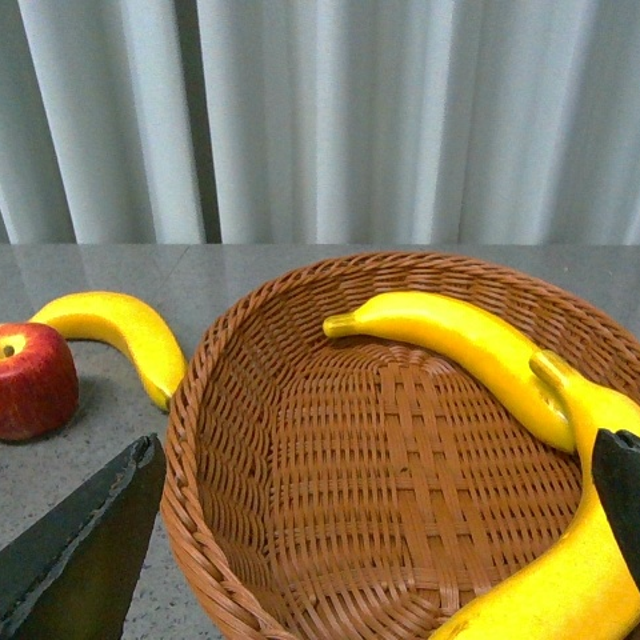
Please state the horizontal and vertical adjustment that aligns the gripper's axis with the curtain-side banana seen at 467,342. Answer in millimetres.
right 90mm, down 118mm
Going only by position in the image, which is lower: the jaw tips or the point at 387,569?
the point at 387,569
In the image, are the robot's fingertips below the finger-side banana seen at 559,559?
no
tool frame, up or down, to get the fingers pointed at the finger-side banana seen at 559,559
down
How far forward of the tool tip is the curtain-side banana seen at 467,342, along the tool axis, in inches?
9.0in
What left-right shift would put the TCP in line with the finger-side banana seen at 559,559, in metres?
right 0.082m
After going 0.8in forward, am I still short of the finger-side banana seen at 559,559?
yes
